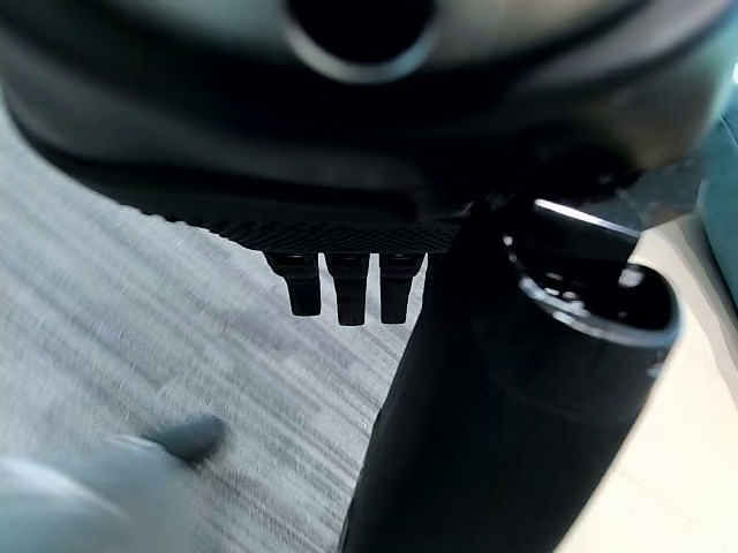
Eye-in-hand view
[INFO] depth order the spot at pixel (x=182, y=398) vs the spot at pixel (x=208, y=201) - farther: the spot at pixel (x=182, y=398)
[INFO] the spot at pixel (x=137, y=422) depth value: 0.54 meters
[INFO] the spot at pixel (x=224, y=257) vs the spot at pixel (x=427, y=350) farther: the spot at pixel (x=224, y=257)
